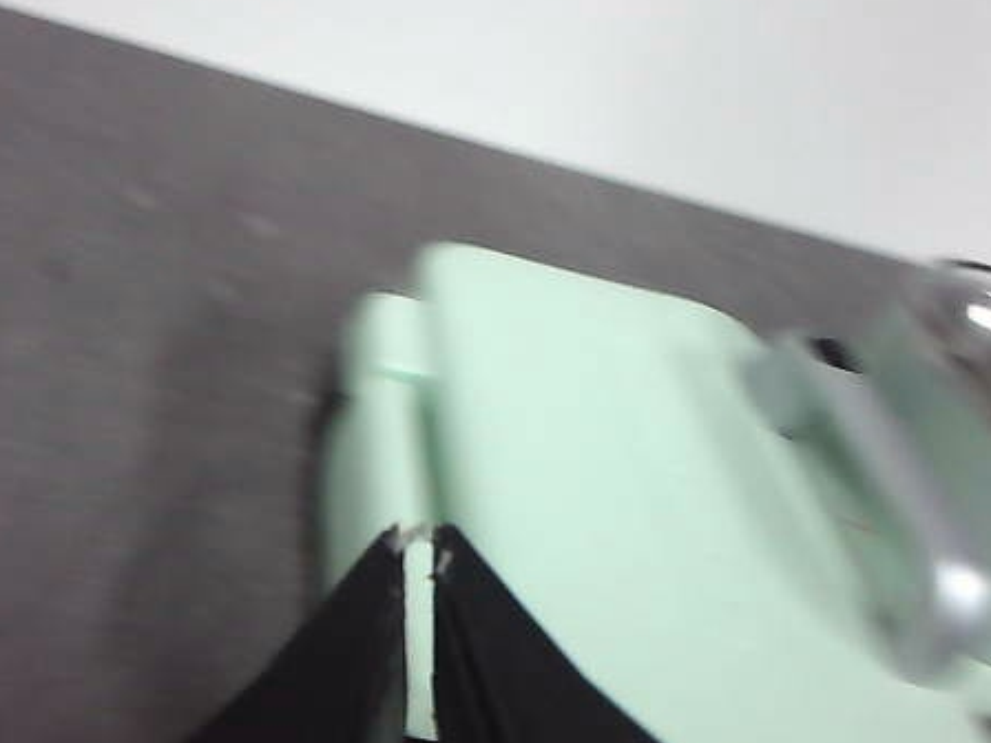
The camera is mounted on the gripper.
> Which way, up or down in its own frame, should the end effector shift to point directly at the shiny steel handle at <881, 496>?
down
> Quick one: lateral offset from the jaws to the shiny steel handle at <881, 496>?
0.149 m right
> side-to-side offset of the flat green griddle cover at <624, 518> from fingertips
0.064 m right
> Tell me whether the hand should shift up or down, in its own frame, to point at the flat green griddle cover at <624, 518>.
down
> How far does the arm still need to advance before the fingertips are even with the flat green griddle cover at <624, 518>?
0.171 m
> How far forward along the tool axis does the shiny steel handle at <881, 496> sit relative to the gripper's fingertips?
0.182 m
